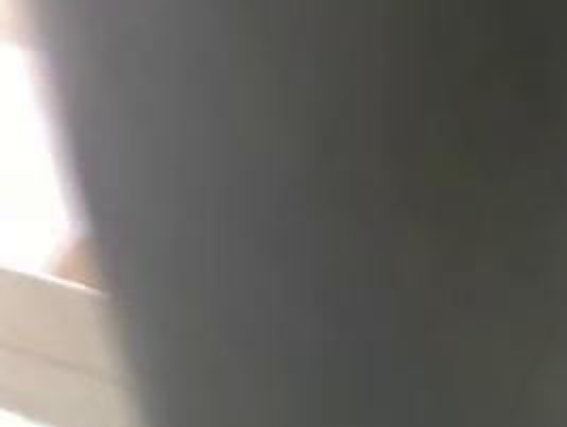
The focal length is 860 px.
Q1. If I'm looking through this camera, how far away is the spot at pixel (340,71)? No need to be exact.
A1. about 6 cm

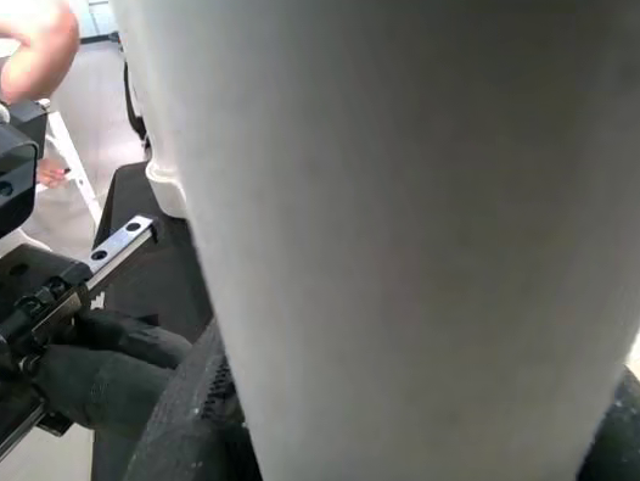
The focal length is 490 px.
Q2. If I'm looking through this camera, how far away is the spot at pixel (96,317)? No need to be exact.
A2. about 18 cm

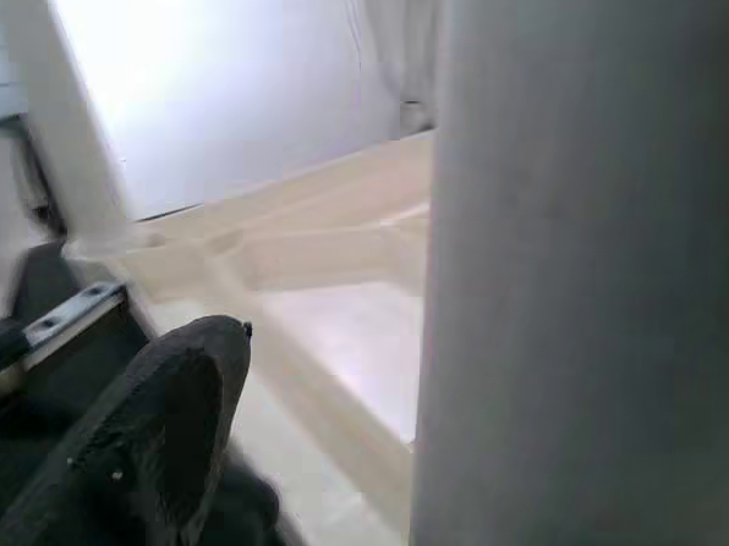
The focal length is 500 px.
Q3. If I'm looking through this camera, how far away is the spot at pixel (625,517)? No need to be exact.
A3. about 7 cm

